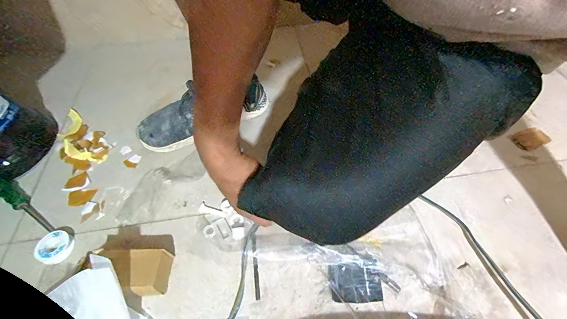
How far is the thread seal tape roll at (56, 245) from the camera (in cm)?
45.6
